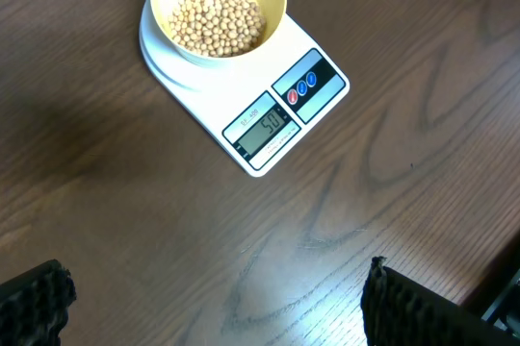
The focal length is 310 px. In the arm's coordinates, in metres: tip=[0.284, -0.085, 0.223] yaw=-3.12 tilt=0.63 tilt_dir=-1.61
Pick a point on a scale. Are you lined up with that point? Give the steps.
Scale: at (257, 101)
Spot straight below the gripper: (209, 244)
Error right in the image ≈ 0.048 m
Error up in the image ≈ 0.147 m
Image right, in the arm's axes = (cos(yaw), sin(yaw)) = (cos(-3.12), sin(-3.12)) = (-1.000, -0.022)
Image up, in the arm's axes = (-sin(yaw), cos(yaw)) = (0.022, -1.000)
Move = error right × image right + error up × image up = 0.048 × (-1.000, -0.022) + 0.147 × (0.022, -1.000) = (-0.045, -0.148) m
New position = tip + move = (0.284, -0.085) + (-0.045, -0.148) = (0.239, -0.233) m
Distance to move = √((-0.045)² + (-0.148)²) = 0.155 m
Lined up (within 0.02 m)? 0.155 ≥ 0.02, so no
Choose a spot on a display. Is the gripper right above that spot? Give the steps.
Display: at (270, 124)
Spot straight below the gripper: (209, 244)
Error right in the image ≈ 0.062 m
Error up in the image ≈ 0.124 m
Image right, in the arm's axes = (cos(yaw), sin(yaw)) = (cos(-3.12), sin(-3.12)) = (-1.000, -0.022)
Image up, in the arm's axes = (-sin(yaw), cos(yaw)) = (0.022, -1.000)
Move = error right × image right + error up × image up = 0.062 × (-1.000, -0.022) + 0.124 × (0.022, -1.000) = (-0.059, -0.125) m
New position = tip + move = (0.284, -0.085) + (-0.059, -0.125) = (0.225, -0.210) m
Distance to move = √((-0.059)² + (-0.125)²) = 0.138 m
Lined up (within 0.02 m)? 0.138 ≥ 0.02, so no
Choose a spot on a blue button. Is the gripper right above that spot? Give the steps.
Blue button: at (310, 77)
Spot straight below the gripper: (209, 244)
Error right in the image ≈ 0.106 m
Error up in the image ≈ 0.177 m
Image right, in the arm's axes = (cos(yaw), sin(yaw)) = (cos(-3.12), sin(-3.12)) = (-1.000, -0.022)
Image up, in the arm's axes = (-sin(yaw), cos(yaw)) = (0.022, -1.000)
Move = error right × image right + error up × image up = 0.106 × (-1.000, -0.022) + 0.177 × (0.022, -1.000) = (-0.102, -0.179) m
New position = tip + move = (0.284, -0.085) + (-0.102, -0.179) = (0.182, -0.264) m
Distance to move = √((-0.102)² + (-0.179)²) = 0.206 m
Lined up (within 0.02 m)? 0.206 ≥ 0.02, so no
